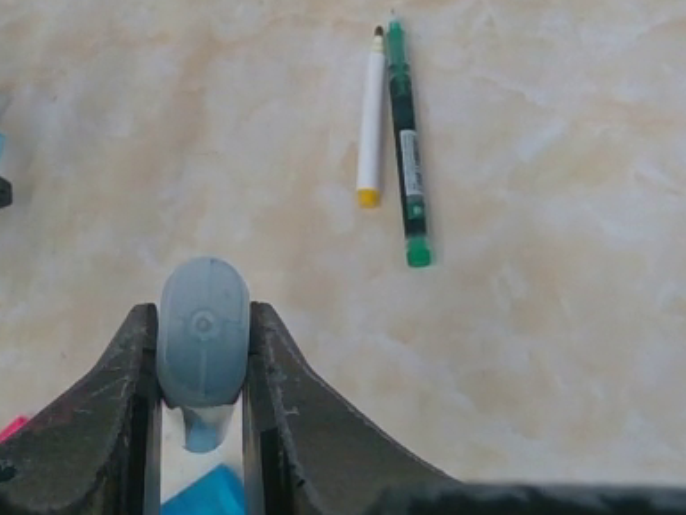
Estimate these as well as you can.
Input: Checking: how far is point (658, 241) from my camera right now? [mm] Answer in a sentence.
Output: The range from the camera to point (658, 241) is 306 millimetres.
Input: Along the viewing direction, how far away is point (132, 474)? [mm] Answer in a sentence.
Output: The estimated depth of point (132, 474) from the camera is 71 millimetres.
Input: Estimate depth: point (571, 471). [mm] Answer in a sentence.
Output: The image puts point (571, 471) at a depth of 292 millimetres.
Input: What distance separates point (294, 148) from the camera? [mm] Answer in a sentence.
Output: Along the camera's viewing axis, point (294, 148) is 357 millimetres out.
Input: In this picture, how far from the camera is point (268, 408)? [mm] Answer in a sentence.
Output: The estimated depth of point (268, 408) from the camera is 94 millimetres.
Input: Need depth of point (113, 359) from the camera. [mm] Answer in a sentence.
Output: From where the picture was taken, point (113, 359) is about 108 millimetres away.
